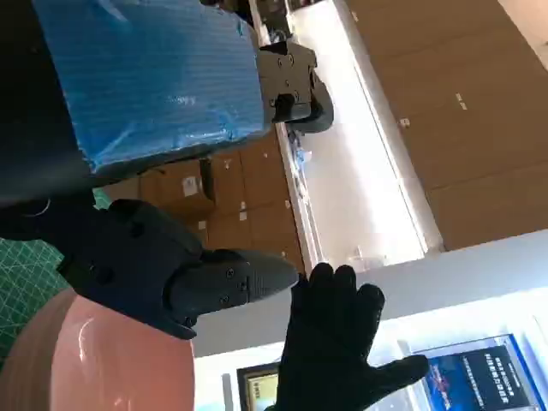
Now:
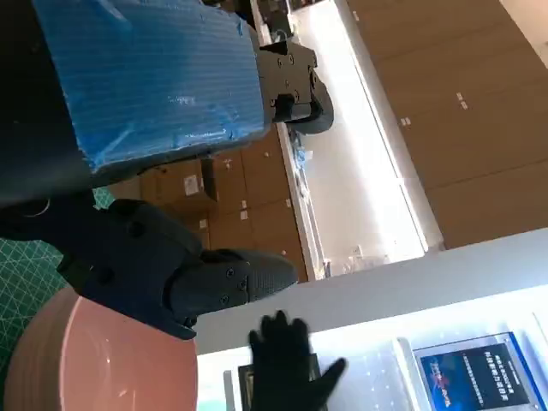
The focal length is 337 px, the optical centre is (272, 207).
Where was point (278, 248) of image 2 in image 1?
[277, 249]
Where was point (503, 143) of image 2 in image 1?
[502, 143]
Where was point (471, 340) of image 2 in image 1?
[471, 342]
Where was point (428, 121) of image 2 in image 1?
[427, 121]
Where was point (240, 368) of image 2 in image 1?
[239, 370]
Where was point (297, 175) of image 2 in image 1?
[296, 176]
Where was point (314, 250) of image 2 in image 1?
[313, 251]
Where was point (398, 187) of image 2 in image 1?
[397, 187]
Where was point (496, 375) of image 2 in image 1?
[496, 377]
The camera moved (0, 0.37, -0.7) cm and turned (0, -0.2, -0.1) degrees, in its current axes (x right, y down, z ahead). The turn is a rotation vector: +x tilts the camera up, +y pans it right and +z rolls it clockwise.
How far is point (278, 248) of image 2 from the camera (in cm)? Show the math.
Match in image 1: (277, 249)
Lens distortion: small
Without the rotation = (277, 249) rotated by (0, 0.2, 0.1) degrees = (278, 249)
Disparity in y = 249 - 248 = 1 px, too small to triangulate
Estimated depth ≈ 178.3 cm
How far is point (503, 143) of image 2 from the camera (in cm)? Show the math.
Match in image 1: (502, 143)
Lens distortion: small
Without the rotation = (502, 143) rotated by (0, 0.2, 0.1) degrees = (504, 143)
Disparity in x = 504 - 503 = 1 px, too small to triangulate
Estimated depth ≈ 171.7 cm
